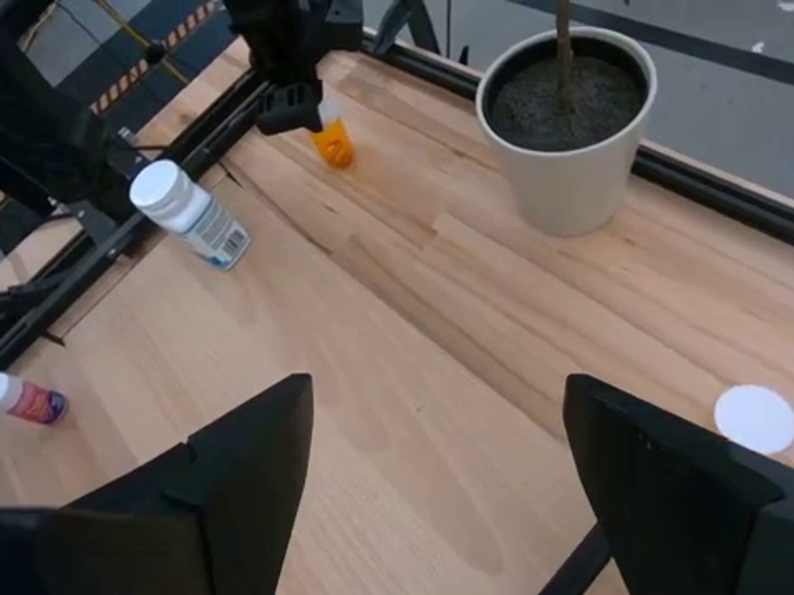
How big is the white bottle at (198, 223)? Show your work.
Actual span ≈ 8.9 cm
Edges: (142, 173), (237, 257)
Apparent span = √((237 - 142)² + (257 - 173)²) = 127 px
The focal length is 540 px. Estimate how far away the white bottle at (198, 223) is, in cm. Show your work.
Distance from the camera = focal length × actual span / apparent span = 540 × 8.9 / 127 = 37.8 cm
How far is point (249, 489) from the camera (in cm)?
7.1
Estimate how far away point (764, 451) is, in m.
0.330
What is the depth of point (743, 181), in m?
0.471
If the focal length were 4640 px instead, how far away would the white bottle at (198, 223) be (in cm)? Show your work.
Distance from the camera = focal length × actual span / apparent span = 4640 × 8.9 / 127 = 325.2 cm
